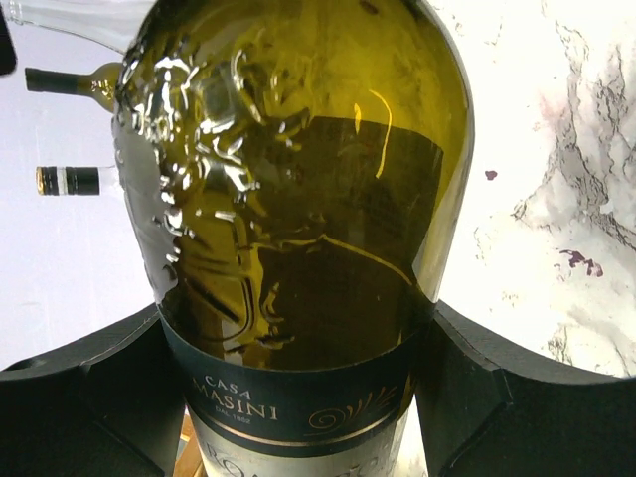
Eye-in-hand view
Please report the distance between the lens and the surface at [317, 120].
approx. 2.5 in
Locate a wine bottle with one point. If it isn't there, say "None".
[298, 199]
